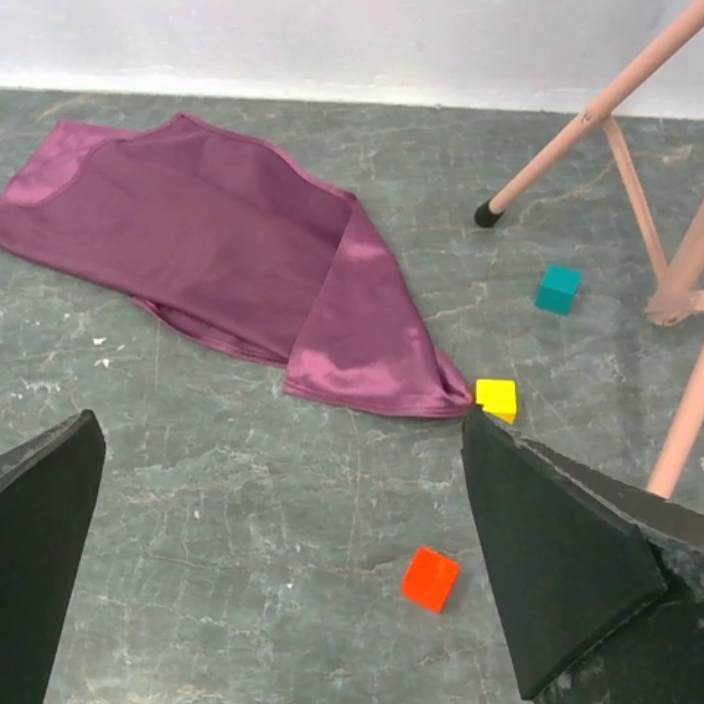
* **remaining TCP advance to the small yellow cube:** 17.1 cm
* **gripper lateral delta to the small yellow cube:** right 14.2 cm
